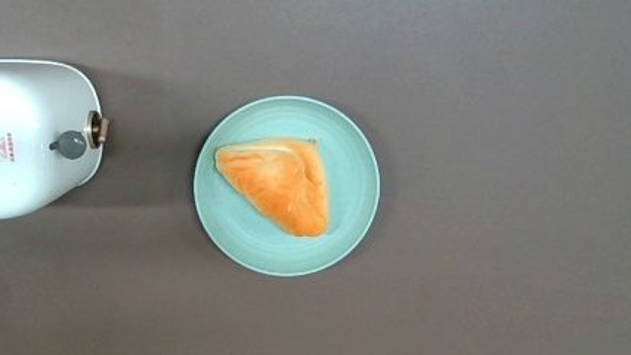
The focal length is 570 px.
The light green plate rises 1.9 centimeters from the table.
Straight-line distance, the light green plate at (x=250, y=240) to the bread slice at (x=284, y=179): 9.5 centimeters.
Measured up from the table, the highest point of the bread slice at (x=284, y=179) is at 4.8 centimeters.
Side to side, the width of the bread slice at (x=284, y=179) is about 9.8 centimeters.
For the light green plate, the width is 19.8 centimeters.
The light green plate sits 63.7 centimeters from the camera.
